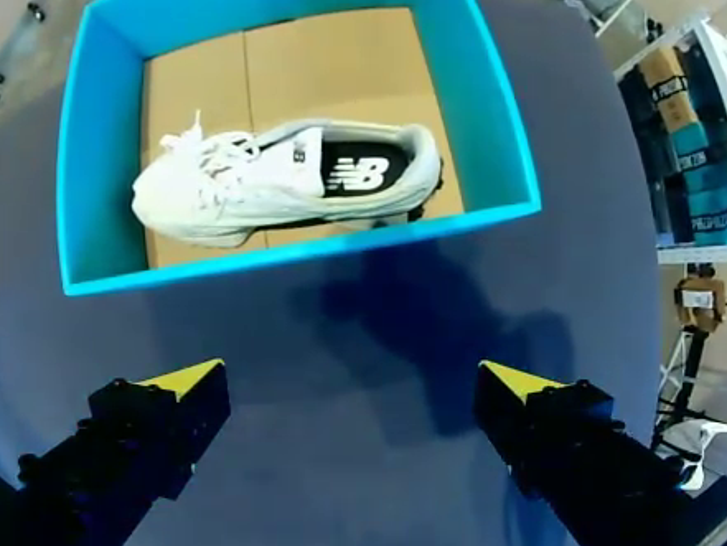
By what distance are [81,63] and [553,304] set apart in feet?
1.873

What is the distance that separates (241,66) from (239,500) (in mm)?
533

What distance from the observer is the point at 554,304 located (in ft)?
1.210

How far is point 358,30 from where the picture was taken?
0.339 metres

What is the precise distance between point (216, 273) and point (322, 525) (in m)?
0.364

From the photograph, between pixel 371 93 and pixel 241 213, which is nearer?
pixel 241 213

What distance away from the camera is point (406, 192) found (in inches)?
9.49

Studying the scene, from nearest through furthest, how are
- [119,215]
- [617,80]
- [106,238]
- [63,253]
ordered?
[63,253]
[106,238]
[119,215]
[617,80]

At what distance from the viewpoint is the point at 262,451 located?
35.4 cm

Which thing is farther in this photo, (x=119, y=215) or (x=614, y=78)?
(x=614, y=78)

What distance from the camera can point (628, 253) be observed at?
0.375 meters

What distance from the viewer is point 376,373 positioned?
35.8cm

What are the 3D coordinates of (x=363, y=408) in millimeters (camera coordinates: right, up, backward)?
(1, -148, -359)

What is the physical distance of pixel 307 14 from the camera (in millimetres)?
328

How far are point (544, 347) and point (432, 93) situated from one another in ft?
1.062

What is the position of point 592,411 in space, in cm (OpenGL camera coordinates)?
(6.3, -4.0, -7.6)

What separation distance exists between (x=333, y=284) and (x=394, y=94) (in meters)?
0.217

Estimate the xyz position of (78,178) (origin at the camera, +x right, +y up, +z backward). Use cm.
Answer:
(-24.9, 7.5, -21.9)

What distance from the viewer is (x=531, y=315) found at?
1.205 feet

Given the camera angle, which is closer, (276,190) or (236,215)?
(276,190)

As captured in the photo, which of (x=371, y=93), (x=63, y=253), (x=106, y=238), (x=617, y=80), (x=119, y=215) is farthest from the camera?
(x=617, y=80)

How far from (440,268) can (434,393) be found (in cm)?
13.8

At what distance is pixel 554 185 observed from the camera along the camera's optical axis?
365 millimetres
